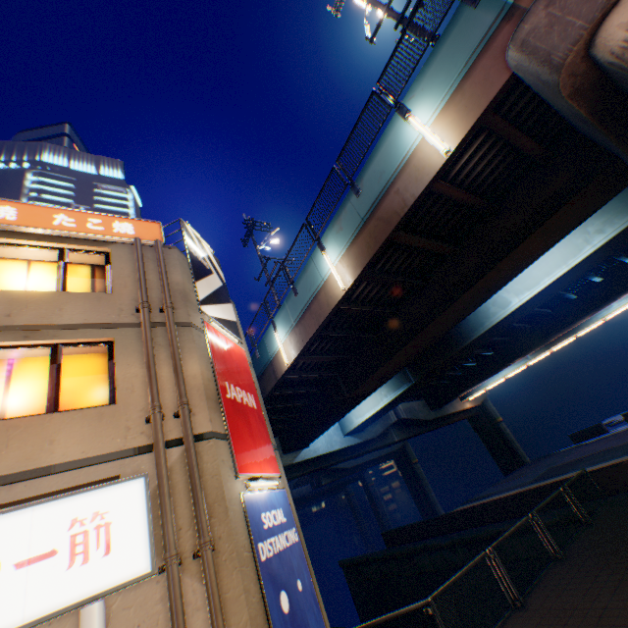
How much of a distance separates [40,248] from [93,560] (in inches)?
284

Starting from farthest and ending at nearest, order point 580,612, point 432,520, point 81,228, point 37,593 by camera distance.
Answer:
point 432,520 → point 81,228 → point 580,612 → point 37,593

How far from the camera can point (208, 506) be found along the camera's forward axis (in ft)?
19.6

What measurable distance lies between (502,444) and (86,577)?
4056 cm

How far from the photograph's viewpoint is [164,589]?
16.4 ft

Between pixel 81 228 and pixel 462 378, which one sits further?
pixel 462 378

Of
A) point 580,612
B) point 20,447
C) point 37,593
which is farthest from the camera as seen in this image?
point 580,612

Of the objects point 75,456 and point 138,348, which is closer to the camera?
point 75,456

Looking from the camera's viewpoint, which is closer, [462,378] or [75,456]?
[75,456]

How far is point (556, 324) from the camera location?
2258cm

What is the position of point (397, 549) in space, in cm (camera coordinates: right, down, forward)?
(521, 1461, 1952)

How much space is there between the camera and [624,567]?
23.1 feet

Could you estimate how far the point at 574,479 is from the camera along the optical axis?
12570 millimetres

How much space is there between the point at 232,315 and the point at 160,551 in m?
7.63

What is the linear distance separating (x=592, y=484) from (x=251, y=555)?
1319 centimetres

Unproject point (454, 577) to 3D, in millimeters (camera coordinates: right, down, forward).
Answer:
(3234, 6050, 7211)

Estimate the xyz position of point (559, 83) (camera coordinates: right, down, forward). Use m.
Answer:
(4.24, -3.96, 5.41)

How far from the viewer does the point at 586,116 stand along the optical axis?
5.89m

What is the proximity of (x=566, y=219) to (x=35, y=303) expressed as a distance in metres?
14.1

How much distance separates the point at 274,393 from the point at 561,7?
15.7m

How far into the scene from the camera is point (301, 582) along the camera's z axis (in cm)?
732

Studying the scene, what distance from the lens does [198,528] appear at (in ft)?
17.8

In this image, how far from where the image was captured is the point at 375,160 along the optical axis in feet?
31.9
